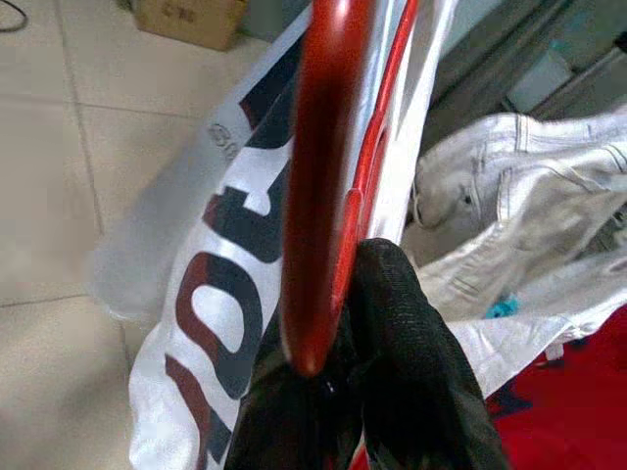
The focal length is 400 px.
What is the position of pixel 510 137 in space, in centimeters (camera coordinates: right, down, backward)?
(21.2, -9.7, -41.6)

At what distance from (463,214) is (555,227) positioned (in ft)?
0.48

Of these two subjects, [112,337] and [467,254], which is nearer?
[467,254]

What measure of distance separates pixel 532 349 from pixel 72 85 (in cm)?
125.2

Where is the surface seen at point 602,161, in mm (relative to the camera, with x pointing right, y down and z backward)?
(261, -61, -352)

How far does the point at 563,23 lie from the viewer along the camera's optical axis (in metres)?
1.11

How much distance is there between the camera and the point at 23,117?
0.97 meters

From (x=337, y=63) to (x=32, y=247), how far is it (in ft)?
3.17

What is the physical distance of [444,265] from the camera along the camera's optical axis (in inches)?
14.39

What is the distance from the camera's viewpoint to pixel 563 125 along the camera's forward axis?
1.359ft

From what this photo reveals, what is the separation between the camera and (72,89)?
3.580 ft

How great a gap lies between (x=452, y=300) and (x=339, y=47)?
15.12 inches

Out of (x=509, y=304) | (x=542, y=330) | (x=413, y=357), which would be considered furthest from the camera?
(x=509, y=304)

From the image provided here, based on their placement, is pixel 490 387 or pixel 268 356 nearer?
pixel 268 356

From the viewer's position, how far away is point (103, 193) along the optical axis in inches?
38.02

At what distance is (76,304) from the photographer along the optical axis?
81.4 centimetres

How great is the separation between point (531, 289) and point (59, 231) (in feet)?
3.02

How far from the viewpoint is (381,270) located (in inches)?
2.95

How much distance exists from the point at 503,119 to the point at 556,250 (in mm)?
232

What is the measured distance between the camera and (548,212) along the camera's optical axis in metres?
0.42

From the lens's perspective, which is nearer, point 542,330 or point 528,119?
point 542,330

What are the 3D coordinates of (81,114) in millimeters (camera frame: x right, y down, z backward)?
(-613, -310, -1060)

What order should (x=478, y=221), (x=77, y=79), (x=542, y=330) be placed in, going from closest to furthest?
(x=542, y=330) < (x=478, y=221) < (x=77, y=79)
